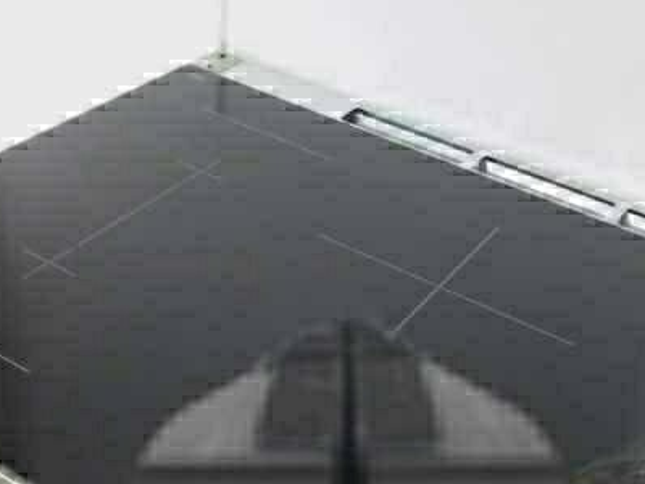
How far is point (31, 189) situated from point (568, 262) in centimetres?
41.1

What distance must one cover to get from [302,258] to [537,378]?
0.639ft

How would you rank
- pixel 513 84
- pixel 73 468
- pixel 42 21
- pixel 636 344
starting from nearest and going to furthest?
pixel 73 468
pixel 636 344
pixel 513 84
pixel 42 21

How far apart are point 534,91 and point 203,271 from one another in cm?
32.5

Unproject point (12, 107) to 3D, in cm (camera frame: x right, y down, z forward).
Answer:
(-26.1, -11.3, 92.1)

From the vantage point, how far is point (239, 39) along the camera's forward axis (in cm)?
101.9

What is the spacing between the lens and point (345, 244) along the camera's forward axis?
802 millimetres

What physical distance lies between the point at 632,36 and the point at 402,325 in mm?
299

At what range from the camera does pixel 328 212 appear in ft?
2.749

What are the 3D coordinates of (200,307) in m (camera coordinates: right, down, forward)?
(-0.082, 0.044, 0.725)

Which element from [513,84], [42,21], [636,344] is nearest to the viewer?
[636,344]

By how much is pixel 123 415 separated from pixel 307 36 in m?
0.462

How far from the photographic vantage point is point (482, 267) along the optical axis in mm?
794

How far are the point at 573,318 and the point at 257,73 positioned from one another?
0.415 m

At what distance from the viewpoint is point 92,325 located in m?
0.698

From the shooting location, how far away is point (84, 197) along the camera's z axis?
82.1 centimetres

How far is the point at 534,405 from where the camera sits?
2.209 ft

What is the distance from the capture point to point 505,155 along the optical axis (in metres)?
0.925

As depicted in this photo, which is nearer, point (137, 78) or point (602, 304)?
point (602, 304)

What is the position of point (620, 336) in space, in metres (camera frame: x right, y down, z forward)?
(0.208, 0.066, 0.738)

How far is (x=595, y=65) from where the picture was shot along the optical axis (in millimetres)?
852

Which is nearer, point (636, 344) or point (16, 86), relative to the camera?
point (636, 344)
